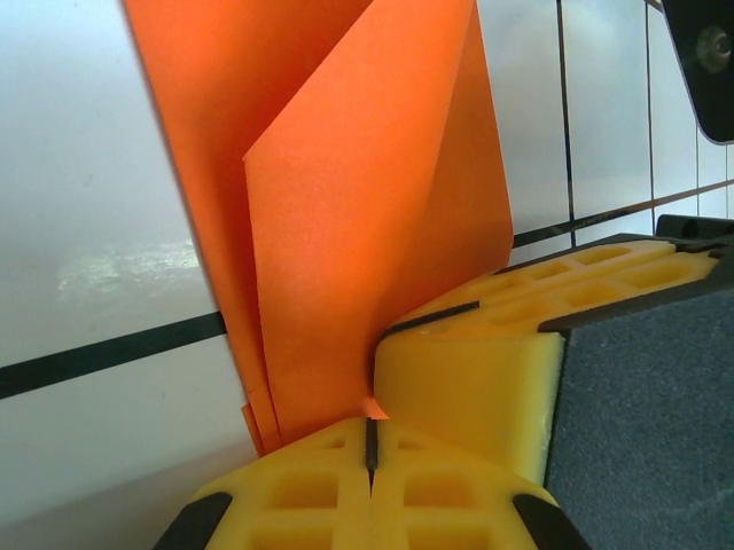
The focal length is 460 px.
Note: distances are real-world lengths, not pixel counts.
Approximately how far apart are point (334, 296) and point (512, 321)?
0.110 ft

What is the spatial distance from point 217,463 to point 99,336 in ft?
0.097

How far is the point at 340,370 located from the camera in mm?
92

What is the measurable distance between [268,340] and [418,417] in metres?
0.033

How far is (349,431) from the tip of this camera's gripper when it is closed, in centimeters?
1.2

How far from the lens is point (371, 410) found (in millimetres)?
99

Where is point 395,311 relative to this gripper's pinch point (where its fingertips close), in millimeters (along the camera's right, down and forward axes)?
(5, -27, 10)

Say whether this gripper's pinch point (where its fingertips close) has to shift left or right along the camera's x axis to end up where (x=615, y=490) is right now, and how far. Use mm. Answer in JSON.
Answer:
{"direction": "right", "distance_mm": 38}

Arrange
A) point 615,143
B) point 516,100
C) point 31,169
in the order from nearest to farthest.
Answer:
point 31,169
point 516,100
point 615,143

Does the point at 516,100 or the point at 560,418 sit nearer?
the point at 560,418

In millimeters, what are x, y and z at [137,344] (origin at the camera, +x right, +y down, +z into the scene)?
(-34, 10, 68)

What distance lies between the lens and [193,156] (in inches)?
2.85

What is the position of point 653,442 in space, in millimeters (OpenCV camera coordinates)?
(44, 25, 68)

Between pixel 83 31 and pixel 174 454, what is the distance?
6.4 centimetres

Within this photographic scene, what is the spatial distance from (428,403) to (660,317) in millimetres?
41

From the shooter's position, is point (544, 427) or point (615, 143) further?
point (615, 143)

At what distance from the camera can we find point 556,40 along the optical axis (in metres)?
0.157

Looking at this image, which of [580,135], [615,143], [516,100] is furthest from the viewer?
[615,143]

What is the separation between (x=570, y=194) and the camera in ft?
0.551

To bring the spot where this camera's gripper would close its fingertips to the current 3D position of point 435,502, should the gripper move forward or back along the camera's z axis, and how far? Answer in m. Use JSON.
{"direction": "back", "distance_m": 0.021}

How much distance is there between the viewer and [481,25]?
126 millimetres

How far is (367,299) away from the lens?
93mm

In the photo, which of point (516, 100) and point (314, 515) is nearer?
point (314, 515)

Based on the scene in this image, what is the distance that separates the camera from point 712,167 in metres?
0.329

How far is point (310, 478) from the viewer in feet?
0.235

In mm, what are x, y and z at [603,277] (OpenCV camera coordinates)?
(46, 0, 86)
